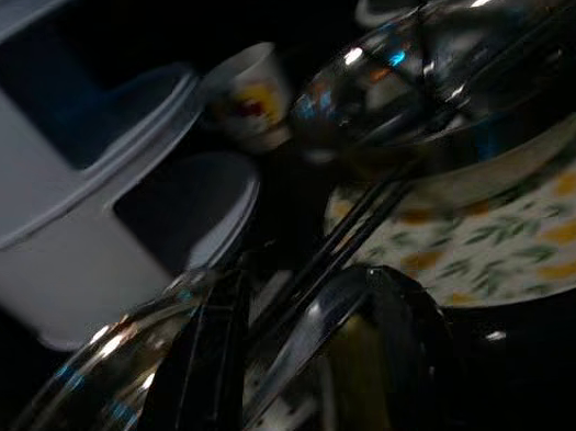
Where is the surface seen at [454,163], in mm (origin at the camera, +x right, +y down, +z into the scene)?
(81, -25, 216)

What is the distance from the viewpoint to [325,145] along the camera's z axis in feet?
0.851

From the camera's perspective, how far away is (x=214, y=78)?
43.7cm

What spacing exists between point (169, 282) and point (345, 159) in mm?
151

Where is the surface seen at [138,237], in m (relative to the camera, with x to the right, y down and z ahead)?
(-0.100, 0.015, 0.290)

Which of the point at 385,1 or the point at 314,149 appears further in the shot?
the point at 385,1

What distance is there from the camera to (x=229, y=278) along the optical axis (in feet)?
0.325

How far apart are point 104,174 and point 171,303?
94 millimetres

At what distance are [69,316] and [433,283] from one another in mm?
245

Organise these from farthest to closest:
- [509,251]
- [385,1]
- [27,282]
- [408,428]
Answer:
[385,1] > [27,282] > [509,251] > [408,428]

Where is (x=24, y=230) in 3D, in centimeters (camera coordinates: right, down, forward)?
(-15.7, 0.9, 25.7)

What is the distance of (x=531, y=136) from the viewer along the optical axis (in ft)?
0.683

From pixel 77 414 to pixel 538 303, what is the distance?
0.751ft

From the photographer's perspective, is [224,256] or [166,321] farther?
[224,256]

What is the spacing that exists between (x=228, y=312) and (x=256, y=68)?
350mm

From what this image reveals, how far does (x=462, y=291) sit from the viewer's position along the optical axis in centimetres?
21.3

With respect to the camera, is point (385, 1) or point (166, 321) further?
point (385, 1)

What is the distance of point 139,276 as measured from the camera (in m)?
0.294

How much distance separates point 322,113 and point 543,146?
128 mm

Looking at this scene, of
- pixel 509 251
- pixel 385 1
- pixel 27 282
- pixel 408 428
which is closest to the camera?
pixel 408 428

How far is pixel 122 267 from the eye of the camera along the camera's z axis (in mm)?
287

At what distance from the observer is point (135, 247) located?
28.6 centimetres

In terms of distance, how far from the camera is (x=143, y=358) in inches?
8.68
